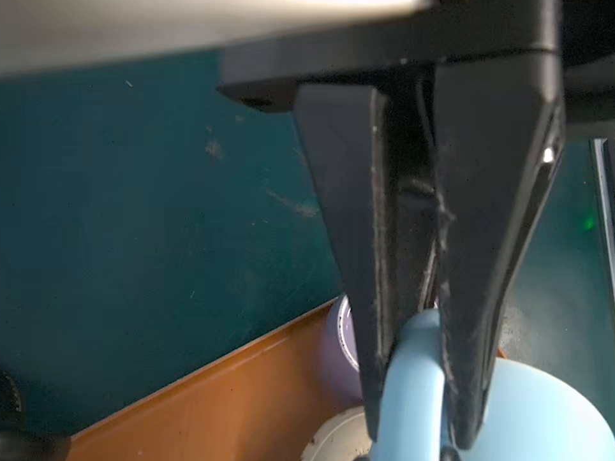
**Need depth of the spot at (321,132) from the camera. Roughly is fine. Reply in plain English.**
9 cm or so.

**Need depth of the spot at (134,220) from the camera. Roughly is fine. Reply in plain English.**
40 cm or so.

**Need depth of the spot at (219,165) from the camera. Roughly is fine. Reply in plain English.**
43 cm or so.

